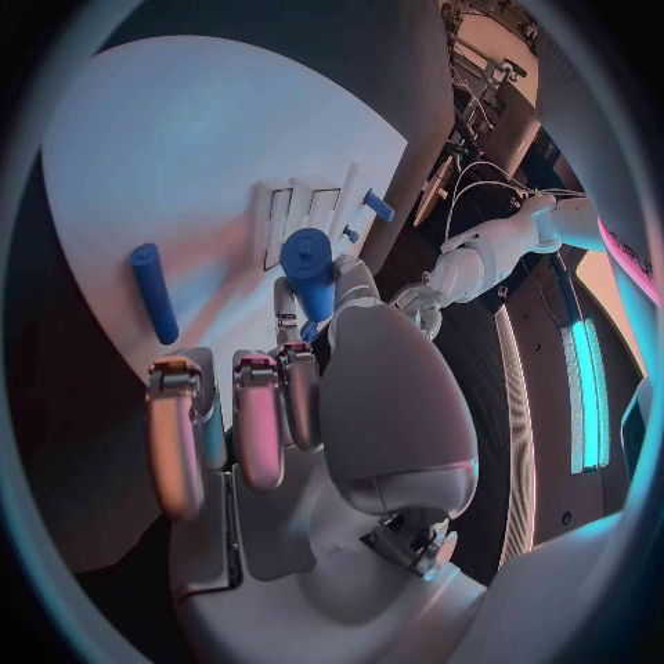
The point at (448,353) is farther from the camera than the point at (190,299) by 1.247 m.
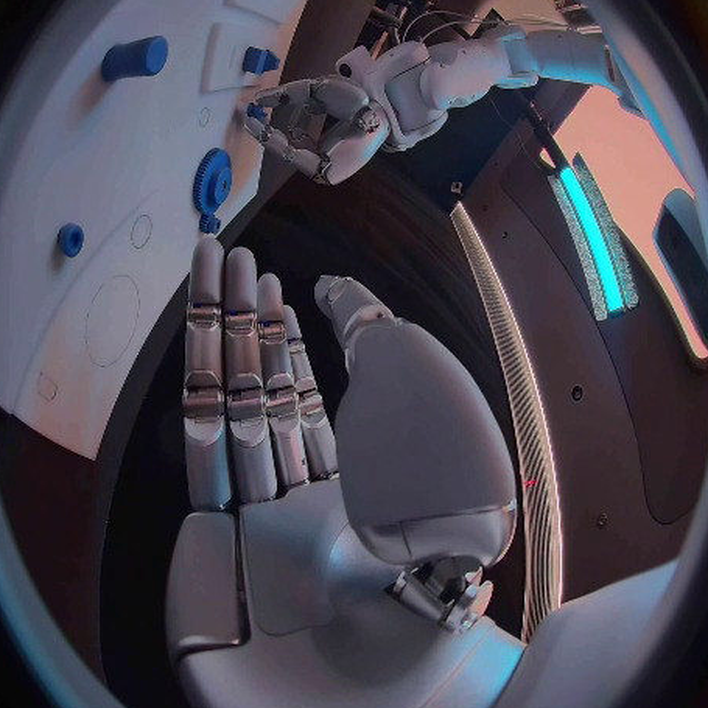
The point at (503,187) is farther from the camera than the point at (509,361) by 0.289 m.
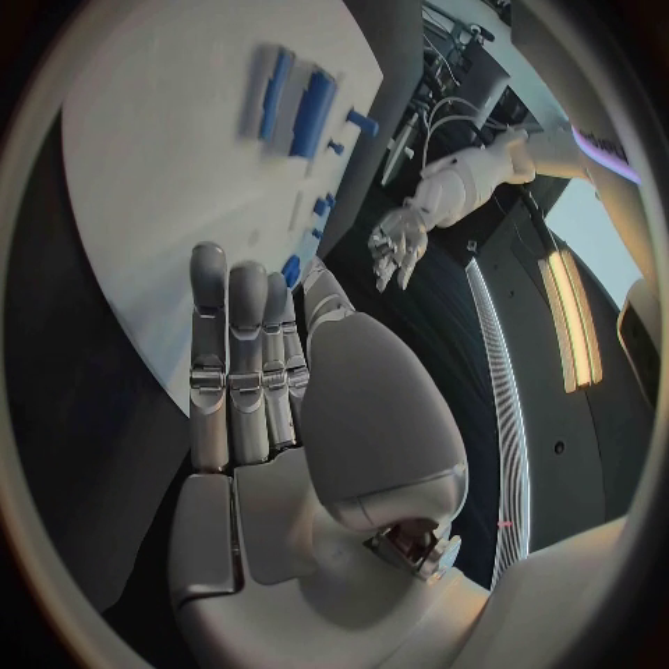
The point at (459,325) is farther from the camera than the point at (167,311) by 1.546 m.
